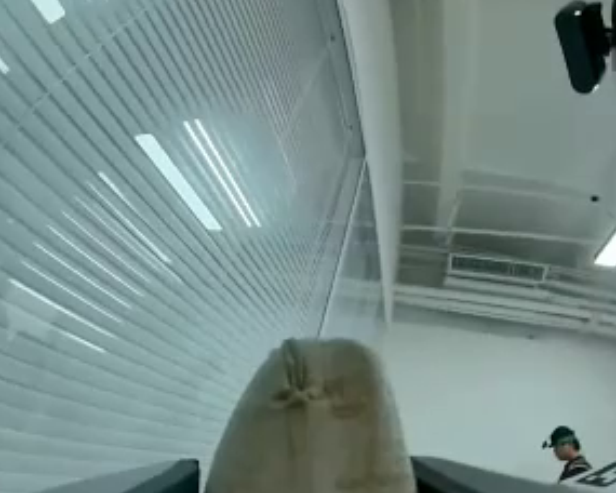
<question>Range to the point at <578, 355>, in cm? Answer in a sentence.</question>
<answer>The distance from the camera to the point at <578, 355> is 283.6 cm.</answer>
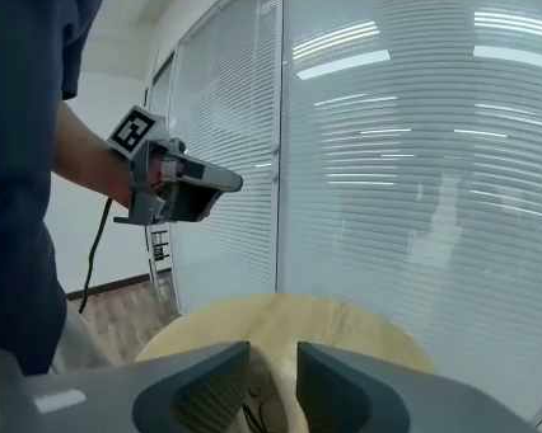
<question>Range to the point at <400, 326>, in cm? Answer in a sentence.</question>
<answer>The distance from the camera to the point at <400, 326> is 44.3 cm.</answer>
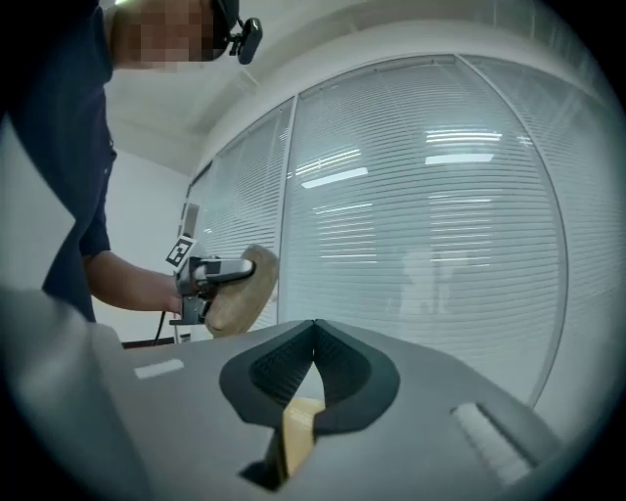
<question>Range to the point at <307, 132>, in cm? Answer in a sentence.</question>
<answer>The distance from the camera to the point at <307, 132> is 69.3 cm.</answer>
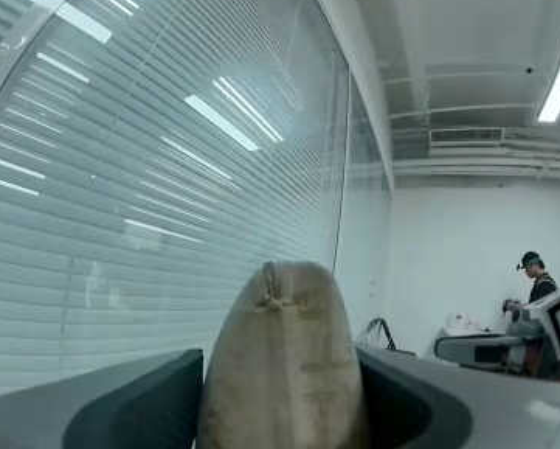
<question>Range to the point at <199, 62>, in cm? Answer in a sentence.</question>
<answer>The distance from the camera to the point at <199, 62> is 41.9 cm.</answer>
